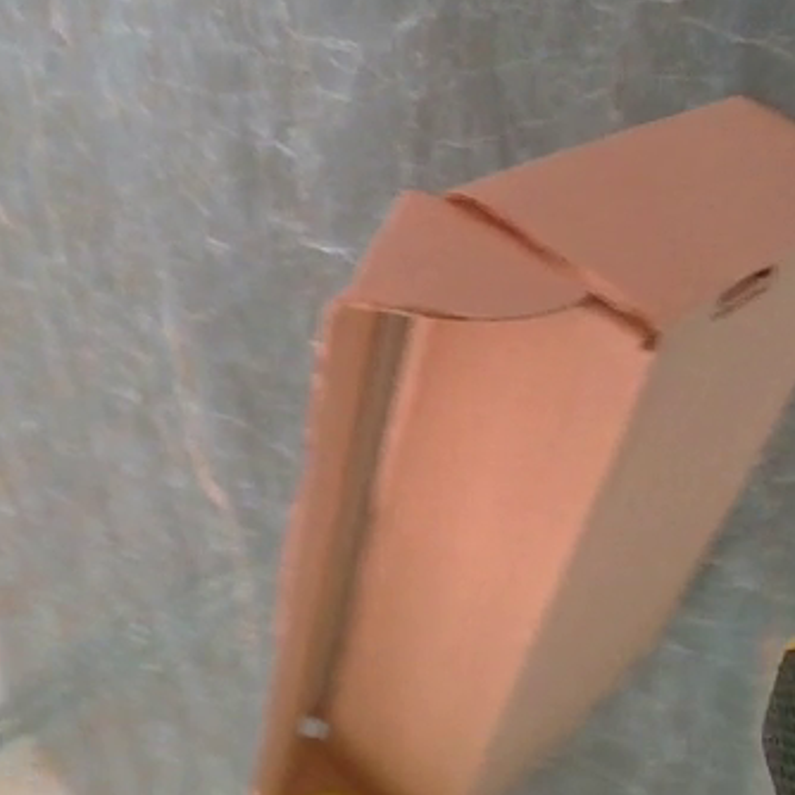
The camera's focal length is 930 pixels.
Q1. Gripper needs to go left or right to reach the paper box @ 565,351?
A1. right

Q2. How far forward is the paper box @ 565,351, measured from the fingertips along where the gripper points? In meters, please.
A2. 0.057

